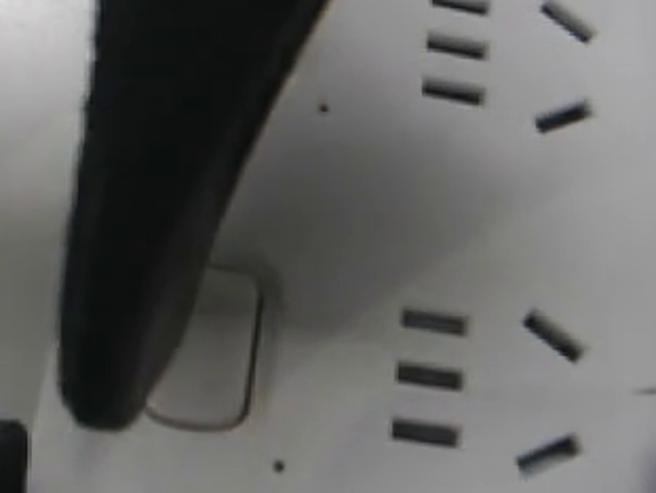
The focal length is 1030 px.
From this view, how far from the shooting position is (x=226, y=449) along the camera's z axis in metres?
0.11

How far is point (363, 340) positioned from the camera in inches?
4.53

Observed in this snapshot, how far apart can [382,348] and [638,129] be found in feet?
0.14

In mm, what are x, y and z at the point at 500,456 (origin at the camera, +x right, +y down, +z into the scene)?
(19, 23, 113)

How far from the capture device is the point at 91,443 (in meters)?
0.11

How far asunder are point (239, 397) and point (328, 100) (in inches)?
1.45

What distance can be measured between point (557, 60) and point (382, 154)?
27mm

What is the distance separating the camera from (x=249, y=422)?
0.11 m

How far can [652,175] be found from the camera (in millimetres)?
127

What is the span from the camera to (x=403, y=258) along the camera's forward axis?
0.388ft

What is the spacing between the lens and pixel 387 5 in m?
0.13

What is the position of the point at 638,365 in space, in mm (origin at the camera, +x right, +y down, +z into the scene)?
(36, 14, 119)

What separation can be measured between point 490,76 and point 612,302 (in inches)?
1.23

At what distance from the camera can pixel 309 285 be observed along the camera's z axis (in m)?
0.12

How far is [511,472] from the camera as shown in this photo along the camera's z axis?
113mm

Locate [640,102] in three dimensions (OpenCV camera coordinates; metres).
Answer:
(0.039, -0.018, 0.130)

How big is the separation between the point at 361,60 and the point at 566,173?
0.03m

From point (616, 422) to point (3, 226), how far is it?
82 millimetres
